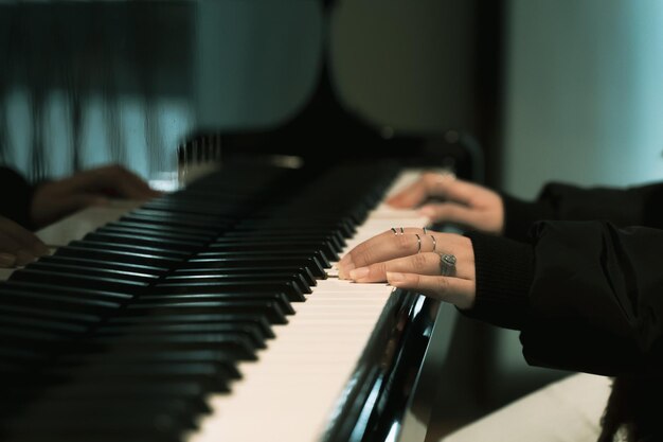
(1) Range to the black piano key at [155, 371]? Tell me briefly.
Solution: 65 centimetres from the camera.
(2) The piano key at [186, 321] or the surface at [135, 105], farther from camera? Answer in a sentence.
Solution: The surface at [135, 105] lies farther out.
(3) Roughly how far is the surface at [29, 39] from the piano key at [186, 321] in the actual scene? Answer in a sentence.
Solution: The distance is about 19 centimetres.
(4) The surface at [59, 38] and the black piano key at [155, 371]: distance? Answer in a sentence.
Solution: I'd say 25 centimetres.
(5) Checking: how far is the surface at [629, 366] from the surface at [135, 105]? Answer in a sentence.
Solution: It's about 36 centimetres.
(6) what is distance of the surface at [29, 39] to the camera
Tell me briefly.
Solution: 78 centimetres, roughly.
